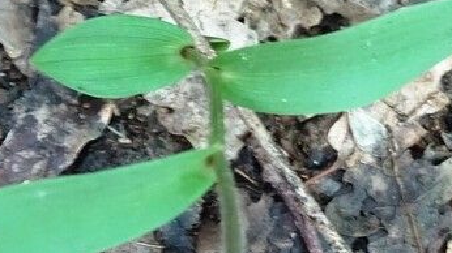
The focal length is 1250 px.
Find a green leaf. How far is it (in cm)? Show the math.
Pixel: (116, 55)
Endpoints: (32, 61), (191, 44)
Span in pixels = sqrt((191 - 32)^2 + (61 - 44)^2) = 160 px
Real span ≈ 4.2 cm
Distance from the camera = focal length * real span / span in pixels = 1250 * 4.2 / 160 = 32.8 cm
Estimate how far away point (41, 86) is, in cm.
36.8
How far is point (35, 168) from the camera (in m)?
0.362
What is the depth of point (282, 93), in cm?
30.7
